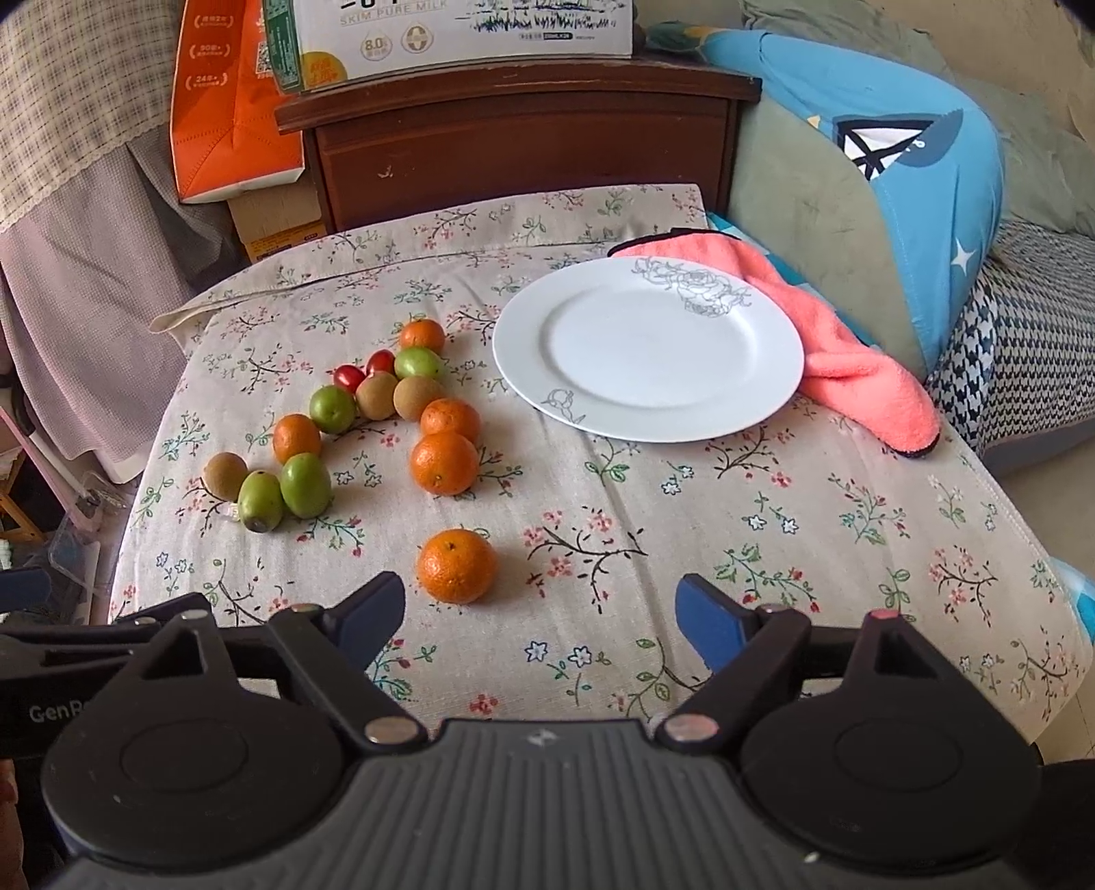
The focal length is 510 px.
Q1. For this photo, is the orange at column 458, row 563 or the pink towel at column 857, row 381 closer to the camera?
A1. orange

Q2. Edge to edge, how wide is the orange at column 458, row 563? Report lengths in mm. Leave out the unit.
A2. 33

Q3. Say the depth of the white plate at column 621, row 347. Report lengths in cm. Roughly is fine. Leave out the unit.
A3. 33

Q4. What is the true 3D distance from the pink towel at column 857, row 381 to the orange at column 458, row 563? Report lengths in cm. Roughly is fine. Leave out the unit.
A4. 27

